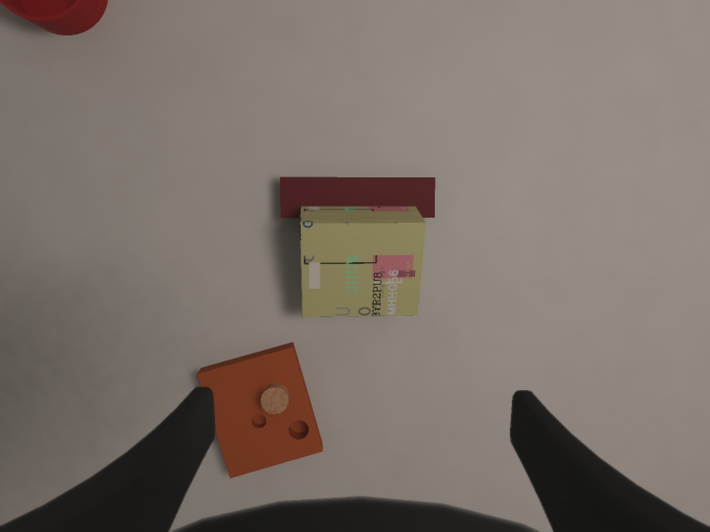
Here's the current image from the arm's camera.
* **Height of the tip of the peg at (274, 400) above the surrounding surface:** 0.012 metres
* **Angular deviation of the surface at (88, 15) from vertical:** 3°
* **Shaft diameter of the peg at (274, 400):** 0.024 metres
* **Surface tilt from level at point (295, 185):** 0°
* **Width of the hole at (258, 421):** 0.014 metres
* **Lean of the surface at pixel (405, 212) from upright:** 18°
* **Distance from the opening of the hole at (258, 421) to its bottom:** 0.009 metres
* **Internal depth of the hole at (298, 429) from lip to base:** 0.015 metres
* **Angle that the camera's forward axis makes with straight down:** 8°
